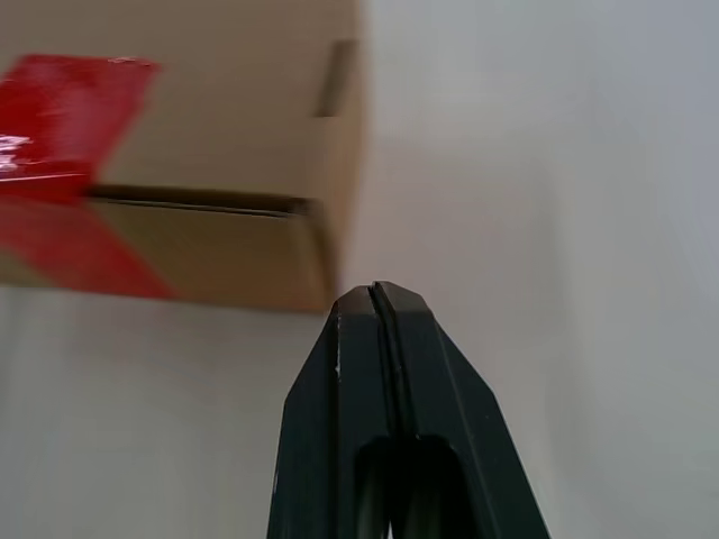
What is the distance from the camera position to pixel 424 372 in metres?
0.062

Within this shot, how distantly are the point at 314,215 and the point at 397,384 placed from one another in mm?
47

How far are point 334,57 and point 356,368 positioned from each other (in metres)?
0.089

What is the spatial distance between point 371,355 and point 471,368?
0.015 meters

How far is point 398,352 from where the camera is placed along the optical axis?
0.214 ft

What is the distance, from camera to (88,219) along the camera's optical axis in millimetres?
106

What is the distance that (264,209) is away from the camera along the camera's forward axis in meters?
0.096

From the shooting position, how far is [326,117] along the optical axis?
0.349 feet

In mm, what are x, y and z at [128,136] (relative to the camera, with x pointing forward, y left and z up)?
(105, 54, 32)

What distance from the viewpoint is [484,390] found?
6.4cm

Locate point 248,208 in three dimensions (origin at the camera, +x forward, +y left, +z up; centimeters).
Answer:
(9.7, 2.3, 1.3)

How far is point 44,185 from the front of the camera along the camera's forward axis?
0.326 ft

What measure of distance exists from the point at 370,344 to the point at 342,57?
8.4 cm

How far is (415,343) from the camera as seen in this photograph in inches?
2.61

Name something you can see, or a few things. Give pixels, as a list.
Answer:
- box (225, 170)

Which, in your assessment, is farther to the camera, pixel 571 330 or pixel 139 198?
pixel 571 330
